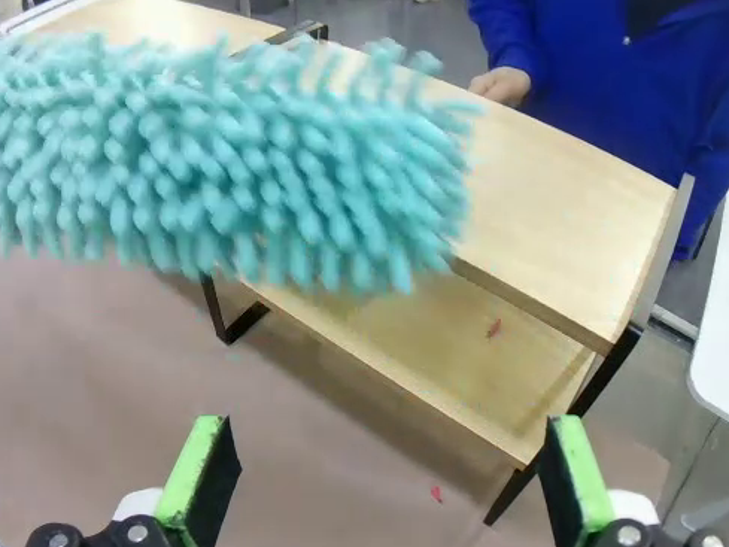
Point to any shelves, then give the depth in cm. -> (550, 218), 37 centimetres
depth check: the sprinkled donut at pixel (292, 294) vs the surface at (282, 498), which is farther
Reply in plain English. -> I don't see a sprinkled donut.
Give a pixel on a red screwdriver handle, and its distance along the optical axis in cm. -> I'd need a view that shows the red screwdriver handle, and this one doesn't.
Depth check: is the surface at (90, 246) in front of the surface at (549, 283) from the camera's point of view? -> Yep
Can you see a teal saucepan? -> Nope
